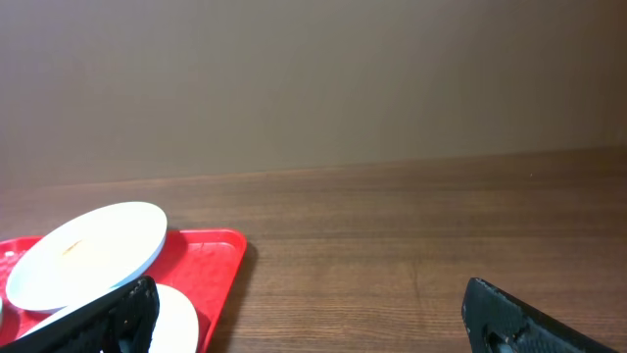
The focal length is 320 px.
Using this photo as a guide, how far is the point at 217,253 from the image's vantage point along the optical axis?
16.11 inches

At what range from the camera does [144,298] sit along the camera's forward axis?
3.42 inches

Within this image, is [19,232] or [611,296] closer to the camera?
[611,296]

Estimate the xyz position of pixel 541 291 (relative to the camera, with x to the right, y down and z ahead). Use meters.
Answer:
(0.222, 0.112, 0.303)

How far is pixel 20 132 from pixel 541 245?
3.013 feet

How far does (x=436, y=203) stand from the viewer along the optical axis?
0.463 metres

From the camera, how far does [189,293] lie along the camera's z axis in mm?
350

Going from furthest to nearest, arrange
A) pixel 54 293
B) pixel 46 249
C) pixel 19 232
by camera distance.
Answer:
1. pixel 19 232
2. pixel 46 249
3. pixel 54 293

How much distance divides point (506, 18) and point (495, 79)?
0.093m

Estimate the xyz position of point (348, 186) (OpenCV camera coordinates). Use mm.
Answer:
(63, 19, 538)

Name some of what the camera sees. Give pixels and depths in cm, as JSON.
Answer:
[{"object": "back plate", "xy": [88, 249], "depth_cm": 43.3}]

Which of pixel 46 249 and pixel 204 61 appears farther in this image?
pixel 204 61

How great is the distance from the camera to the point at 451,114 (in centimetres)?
56.1

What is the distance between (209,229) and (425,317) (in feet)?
0.951

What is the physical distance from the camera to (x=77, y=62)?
0.569 metres

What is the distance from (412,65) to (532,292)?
14.78 inches

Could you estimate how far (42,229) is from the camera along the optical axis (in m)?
0.522

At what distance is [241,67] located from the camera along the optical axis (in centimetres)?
55.1
